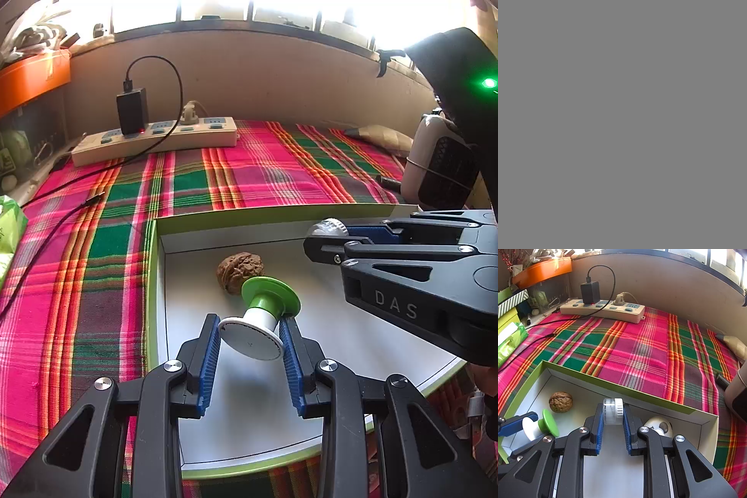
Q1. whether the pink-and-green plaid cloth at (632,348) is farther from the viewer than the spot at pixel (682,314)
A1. No

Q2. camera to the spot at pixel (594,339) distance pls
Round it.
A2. 22 cm

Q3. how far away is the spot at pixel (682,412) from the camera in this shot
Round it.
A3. 12 cm

